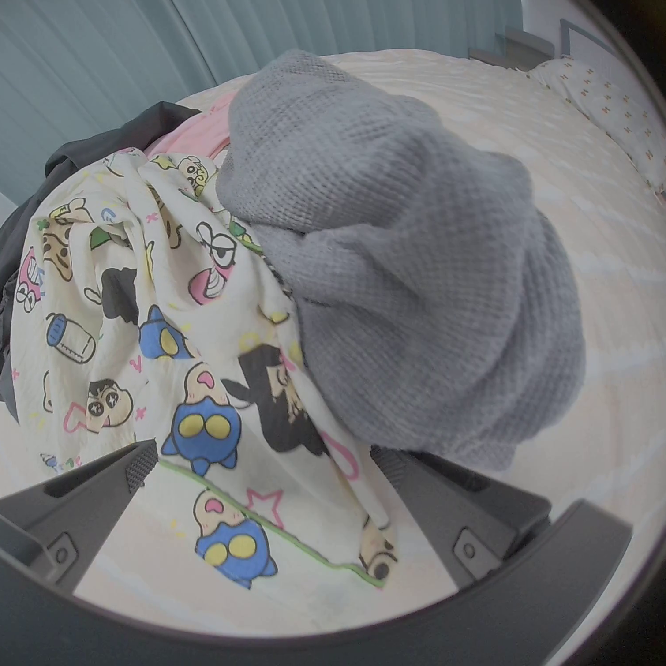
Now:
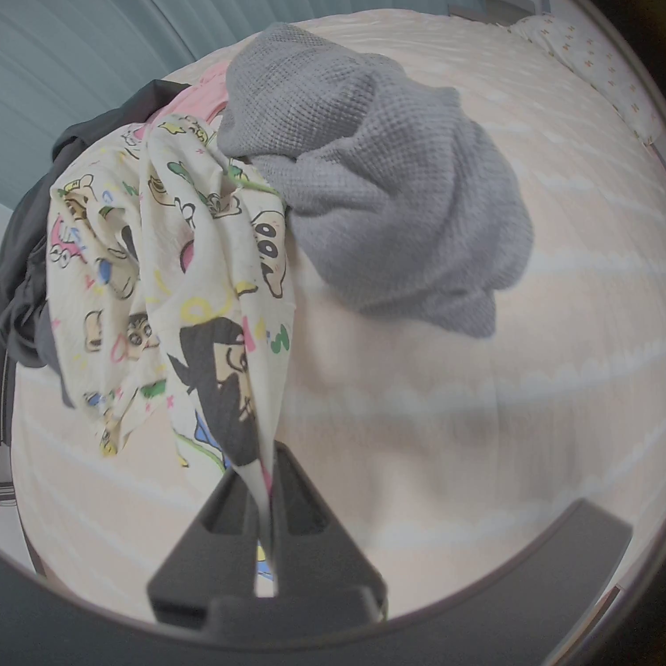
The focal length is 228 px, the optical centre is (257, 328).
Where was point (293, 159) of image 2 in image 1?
[300, 236]
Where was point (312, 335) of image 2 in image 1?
hidden
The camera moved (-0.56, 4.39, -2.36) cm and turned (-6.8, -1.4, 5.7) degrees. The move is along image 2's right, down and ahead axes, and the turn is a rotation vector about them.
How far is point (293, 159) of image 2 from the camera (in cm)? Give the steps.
In image 1: (300, 236)
Lens distortion: too large to triangulate
Estimated depth ≈ 10.3 cm
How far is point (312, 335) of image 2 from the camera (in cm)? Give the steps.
In image 1: hidden, so can't triangulate
Estimated depth ≈ 12.3 cm
